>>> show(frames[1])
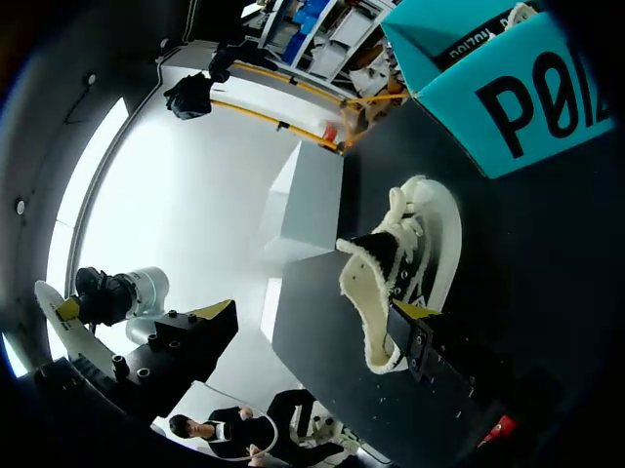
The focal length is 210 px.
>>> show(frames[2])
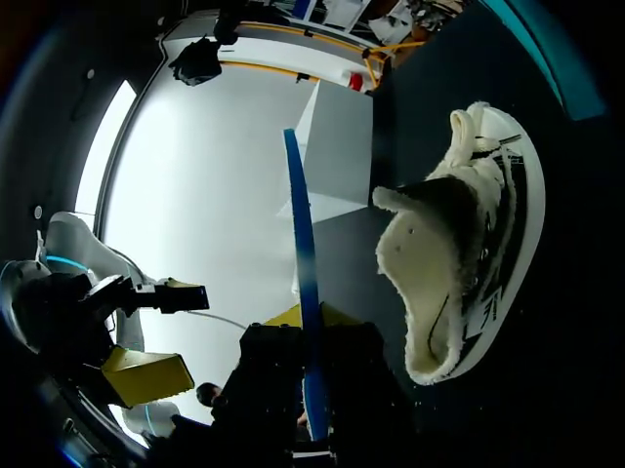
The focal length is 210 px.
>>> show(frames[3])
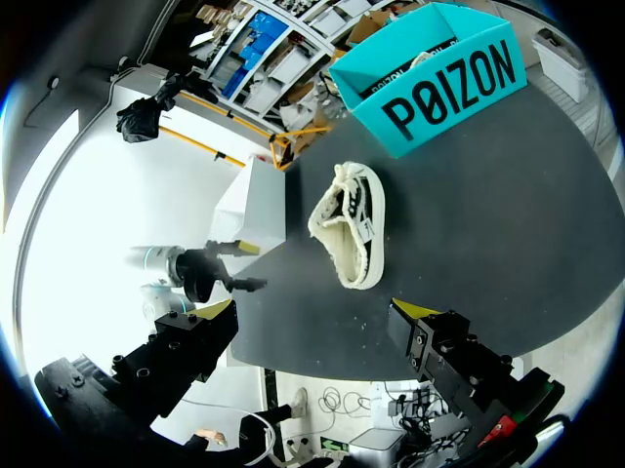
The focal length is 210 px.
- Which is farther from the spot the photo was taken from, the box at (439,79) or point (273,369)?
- Point (273,369)
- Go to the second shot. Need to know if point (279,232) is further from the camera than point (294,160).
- Yep
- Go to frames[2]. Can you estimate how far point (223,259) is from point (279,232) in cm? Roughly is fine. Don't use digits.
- Forty-nine centimetres
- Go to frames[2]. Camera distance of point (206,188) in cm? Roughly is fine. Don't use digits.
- One hundred forty-two centimetres
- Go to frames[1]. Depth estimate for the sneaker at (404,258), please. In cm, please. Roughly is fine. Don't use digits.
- Nineteen centimetres
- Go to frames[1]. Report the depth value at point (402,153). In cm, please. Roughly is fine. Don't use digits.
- Thirty-five centimetres
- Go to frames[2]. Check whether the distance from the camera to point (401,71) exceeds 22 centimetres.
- Yep
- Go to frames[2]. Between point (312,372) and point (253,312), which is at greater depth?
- Point (253,312)
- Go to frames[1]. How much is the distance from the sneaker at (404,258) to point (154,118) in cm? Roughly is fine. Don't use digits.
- Two hundred forty centimetres
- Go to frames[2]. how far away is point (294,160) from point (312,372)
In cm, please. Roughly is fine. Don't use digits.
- Eleven centimetres
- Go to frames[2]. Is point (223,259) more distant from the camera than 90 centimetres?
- Yep
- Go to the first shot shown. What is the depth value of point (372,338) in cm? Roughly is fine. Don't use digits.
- Twenty-four centimetres
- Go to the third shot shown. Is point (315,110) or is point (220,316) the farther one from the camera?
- Point (315,110)
